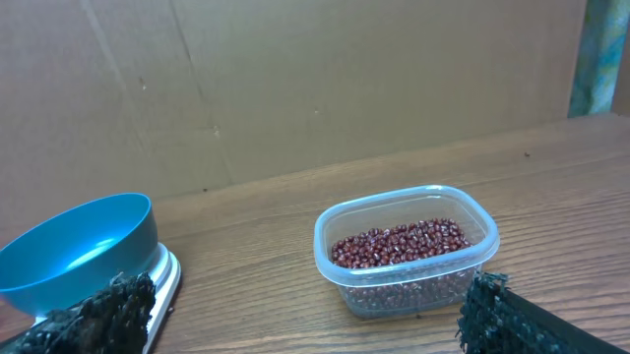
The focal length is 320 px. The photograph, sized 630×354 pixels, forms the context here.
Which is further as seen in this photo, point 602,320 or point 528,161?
point 528,161

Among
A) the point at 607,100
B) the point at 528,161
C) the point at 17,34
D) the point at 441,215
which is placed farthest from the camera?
the point at 607,100

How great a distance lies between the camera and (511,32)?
0.537m

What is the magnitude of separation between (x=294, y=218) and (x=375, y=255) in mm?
198

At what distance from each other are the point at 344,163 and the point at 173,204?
0.341 m

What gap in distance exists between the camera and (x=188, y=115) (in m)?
0.587

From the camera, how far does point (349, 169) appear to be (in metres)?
0.598

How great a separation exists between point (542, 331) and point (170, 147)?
2.101 ft

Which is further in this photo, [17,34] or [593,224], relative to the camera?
[17,34]

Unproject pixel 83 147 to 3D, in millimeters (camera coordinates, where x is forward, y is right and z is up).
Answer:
(610, -441, 53)

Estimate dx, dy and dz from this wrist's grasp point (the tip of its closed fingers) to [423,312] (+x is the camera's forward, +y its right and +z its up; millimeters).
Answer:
(197, 102, -90)

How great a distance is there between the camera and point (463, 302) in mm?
289

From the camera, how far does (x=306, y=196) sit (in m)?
0.538

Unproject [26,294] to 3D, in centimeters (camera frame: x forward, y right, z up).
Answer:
(28.8, -25.9, -10.8)

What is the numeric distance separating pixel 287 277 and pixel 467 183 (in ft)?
0.971

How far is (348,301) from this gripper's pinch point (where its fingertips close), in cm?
21.4

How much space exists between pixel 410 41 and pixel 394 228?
0.352 meters

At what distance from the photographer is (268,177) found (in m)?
0.643

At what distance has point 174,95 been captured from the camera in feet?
1.876

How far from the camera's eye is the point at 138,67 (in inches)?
21.63

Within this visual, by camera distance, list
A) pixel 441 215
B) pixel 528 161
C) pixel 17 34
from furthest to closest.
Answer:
1. pixel 17 34
2. pixel 528 161
3. pixel 441 215

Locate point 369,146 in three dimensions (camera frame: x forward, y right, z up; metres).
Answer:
(0.619, 0.110, 0.057)

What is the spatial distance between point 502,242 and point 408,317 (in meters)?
0.146

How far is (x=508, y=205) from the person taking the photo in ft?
1.323

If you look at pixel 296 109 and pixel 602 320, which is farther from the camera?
pixel 296 109

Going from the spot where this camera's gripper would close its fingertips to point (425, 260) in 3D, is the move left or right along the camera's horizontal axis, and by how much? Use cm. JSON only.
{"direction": "right", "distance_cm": 8.9}

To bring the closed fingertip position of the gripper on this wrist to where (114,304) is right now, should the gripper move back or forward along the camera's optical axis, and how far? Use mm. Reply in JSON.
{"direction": "back", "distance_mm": 19}
